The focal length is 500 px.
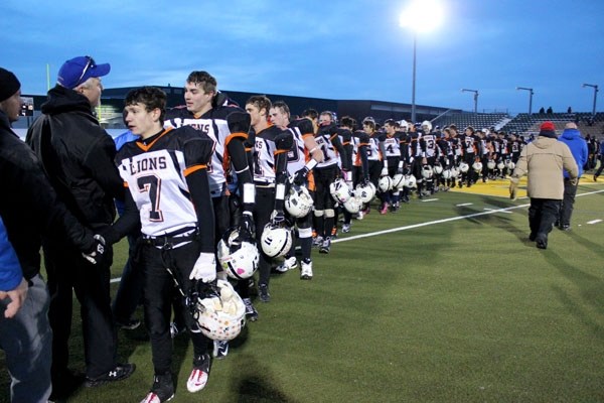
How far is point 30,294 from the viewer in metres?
2.49

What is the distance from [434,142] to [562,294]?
11136 millimetres

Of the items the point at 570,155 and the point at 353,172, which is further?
the point at 353,172

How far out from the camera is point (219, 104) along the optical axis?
4430 millimetres

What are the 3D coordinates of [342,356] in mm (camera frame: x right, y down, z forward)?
(335, 1268, 4102)

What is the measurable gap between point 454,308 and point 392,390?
6.46 feet

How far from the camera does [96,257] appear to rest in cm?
286

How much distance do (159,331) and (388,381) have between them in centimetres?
167

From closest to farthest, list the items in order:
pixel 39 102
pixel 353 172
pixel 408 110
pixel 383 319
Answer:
pixel 383 319 < pixel 353 172 < pixel 39 102 < pixel 408 110

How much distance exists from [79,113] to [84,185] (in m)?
0.51

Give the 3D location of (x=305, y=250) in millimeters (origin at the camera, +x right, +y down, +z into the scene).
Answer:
(45, 622, 6371)

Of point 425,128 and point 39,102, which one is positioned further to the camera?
point 39,102

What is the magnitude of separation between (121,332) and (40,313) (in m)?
2.31

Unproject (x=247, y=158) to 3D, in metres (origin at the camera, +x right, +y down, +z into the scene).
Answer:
(-0.49, -0.38, 4.43)

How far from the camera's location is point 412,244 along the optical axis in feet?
27.6

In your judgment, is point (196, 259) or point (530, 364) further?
point (530, 364)

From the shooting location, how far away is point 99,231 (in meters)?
3.33

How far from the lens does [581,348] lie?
4246mm

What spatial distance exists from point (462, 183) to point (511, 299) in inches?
580

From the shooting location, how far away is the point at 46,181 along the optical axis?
8.29 ft

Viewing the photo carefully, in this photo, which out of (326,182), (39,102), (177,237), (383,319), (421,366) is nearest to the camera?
(177,237)

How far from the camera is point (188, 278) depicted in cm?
325

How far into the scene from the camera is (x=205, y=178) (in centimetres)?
313
